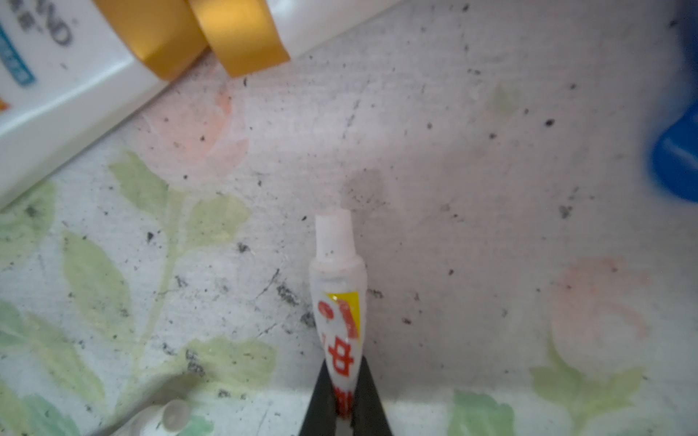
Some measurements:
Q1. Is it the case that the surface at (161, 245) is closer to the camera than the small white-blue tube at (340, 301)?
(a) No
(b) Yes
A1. (a) No

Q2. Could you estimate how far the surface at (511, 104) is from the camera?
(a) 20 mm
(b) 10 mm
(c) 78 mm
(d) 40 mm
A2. (c) 78 mm

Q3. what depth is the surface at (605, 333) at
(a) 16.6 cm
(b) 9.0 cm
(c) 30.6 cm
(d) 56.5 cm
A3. (b) 9.0 cm

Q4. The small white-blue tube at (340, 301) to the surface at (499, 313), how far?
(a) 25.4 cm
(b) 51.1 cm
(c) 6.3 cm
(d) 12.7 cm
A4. (c) 6.3 cm

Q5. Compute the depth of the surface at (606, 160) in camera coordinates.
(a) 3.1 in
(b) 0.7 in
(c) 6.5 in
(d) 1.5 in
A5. (a) 3.1 in

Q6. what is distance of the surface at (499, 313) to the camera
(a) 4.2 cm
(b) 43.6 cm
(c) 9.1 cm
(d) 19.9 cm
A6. (c) 9.1 cm

